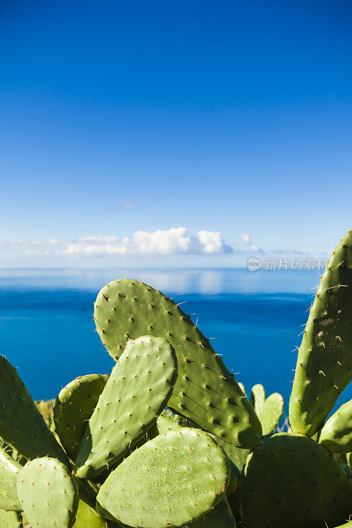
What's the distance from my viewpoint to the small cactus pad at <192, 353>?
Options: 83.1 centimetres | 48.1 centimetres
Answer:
83.1 centimetres
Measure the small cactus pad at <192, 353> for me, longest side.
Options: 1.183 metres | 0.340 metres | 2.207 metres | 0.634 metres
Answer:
0.340 metres
